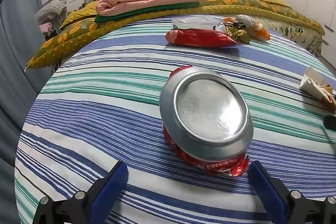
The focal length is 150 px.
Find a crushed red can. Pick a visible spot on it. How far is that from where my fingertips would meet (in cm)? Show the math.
Where the fingertips would meet: pixel (188, 161), depth: about 13.1 cm
Crushed red can: pixel (206, 121), depth: about 8.4 cm
Forward = object depth - fingertip depth = 8.4 - 13.1 = -4.7 cm
Right of the fingertips: about 1.0 cm
Down from the fingertips: about -3.6 cm
Total distance = sqrt(forward^2 + right^2 + down^2) = sqrt((-4.7)^2 + 1.0^2 + (-3.6)^2) = 6.0 cm
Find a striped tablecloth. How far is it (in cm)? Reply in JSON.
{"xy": [91, 111], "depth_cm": 15.0}
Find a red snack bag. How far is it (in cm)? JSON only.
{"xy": [201, 38], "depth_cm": 21.2}
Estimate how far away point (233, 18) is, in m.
0.256
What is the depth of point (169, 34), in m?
0.216
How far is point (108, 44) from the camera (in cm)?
26.2
